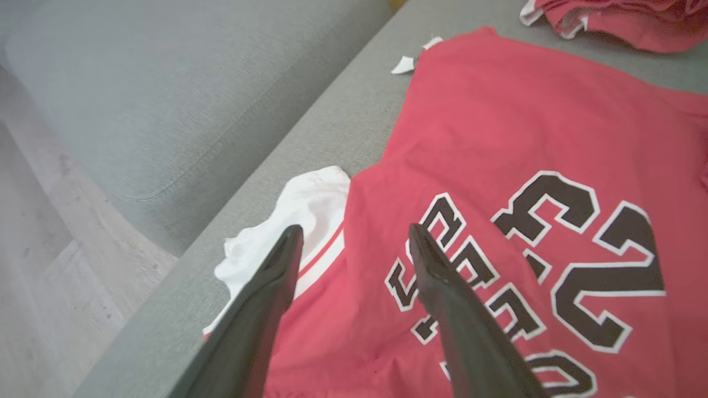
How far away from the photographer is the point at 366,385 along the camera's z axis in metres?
0.142

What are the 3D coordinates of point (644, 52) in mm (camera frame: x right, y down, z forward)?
(263, -143, 226)

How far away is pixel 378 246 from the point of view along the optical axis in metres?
0.157

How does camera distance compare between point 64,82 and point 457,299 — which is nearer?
point 457,299

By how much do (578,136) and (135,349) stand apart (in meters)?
0.371

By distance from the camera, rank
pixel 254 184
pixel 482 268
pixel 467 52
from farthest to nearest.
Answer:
pixel 254 184 → pixel 467 52 → pixel 482 268

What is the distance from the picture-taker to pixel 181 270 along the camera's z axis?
0.816ft

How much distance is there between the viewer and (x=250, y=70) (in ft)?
1.248

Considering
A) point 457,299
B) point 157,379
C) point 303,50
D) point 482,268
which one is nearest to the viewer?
point 457,299

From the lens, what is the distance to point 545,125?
180mm

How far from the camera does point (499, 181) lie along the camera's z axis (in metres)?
0.172

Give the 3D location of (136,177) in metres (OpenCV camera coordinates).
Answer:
(-0.281, -0.043, 0.342)

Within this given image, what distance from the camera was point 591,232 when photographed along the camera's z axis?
0.484ft

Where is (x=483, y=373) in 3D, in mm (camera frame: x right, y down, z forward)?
(28, 35, 57)

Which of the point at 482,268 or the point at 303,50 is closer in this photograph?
the point at 482,268

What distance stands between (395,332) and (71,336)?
92.4 centimetres

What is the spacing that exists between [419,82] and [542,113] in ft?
0.318

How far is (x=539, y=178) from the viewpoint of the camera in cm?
16.8

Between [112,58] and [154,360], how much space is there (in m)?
0.537

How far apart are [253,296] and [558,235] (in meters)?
0.165

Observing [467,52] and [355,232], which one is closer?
[355,232]

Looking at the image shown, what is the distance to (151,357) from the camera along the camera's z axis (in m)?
0.206

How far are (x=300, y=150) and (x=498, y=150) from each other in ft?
0.590
